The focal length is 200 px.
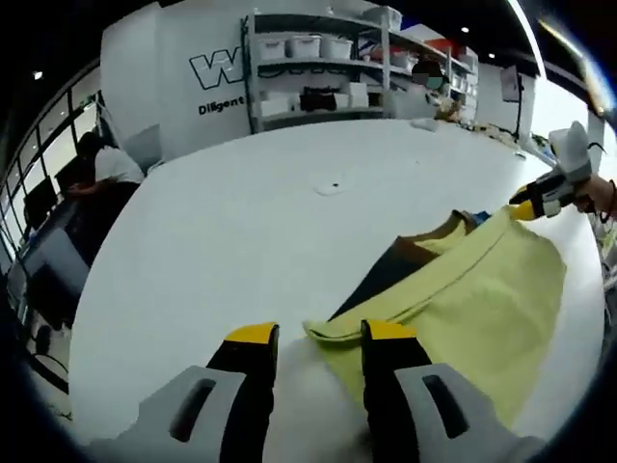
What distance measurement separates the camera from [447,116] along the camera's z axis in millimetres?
1215

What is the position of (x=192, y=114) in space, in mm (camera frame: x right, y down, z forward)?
(-1331, -1293, 1693)

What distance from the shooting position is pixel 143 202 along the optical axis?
0.373 meters

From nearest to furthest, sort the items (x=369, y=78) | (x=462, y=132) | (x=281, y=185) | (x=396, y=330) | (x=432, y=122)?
(x=396, y=330), (x=281, y=185), (x=432, y=122), (x=462, y=132), (x=369, y=78)

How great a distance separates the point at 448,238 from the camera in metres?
0.206

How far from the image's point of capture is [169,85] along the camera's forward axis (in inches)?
52.77

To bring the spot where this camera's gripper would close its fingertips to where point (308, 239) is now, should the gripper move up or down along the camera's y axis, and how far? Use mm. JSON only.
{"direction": "up", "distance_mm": 42}

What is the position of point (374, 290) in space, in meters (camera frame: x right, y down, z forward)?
(0.053, 0.051, 0.165)

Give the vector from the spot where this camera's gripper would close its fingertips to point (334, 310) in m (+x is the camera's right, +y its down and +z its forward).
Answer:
(0.020, 0.014, 0.035)

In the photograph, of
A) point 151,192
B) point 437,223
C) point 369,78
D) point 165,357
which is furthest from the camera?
point 369,78

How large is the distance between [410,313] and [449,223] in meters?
0.163

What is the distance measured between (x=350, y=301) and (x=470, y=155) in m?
0.666

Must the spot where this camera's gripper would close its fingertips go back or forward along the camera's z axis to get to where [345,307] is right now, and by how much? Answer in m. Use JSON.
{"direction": "forward", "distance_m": 0.033}

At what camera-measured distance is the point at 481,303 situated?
5.27 inches

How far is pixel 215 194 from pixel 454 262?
379 mm

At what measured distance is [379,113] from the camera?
2.363 meters

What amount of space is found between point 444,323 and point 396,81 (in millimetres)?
3505

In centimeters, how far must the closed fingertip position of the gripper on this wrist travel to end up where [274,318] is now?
4.8

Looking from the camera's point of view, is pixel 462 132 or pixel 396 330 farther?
pixel 462 132

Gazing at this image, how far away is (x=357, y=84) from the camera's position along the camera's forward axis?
1819mm

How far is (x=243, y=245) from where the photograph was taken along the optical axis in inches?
8.98

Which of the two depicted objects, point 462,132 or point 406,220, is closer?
point 406,220

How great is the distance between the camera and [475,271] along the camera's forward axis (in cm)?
16.2

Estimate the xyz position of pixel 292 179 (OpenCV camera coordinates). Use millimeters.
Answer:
(-36, -92, 354)

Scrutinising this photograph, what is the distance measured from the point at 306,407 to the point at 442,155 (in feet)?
2.020

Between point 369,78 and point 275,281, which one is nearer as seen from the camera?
point 275,281

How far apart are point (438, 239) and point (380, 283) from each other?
0.327ft
